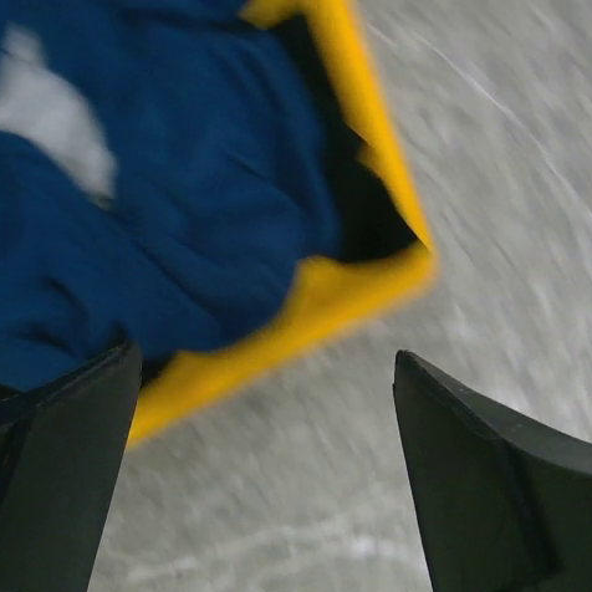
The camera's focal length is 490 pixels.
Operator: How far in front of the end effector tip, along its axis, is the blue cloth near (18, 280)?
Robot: 5.1 centimetres
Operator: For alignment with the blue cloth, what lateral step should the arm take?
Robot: left by 10.6 centimetres
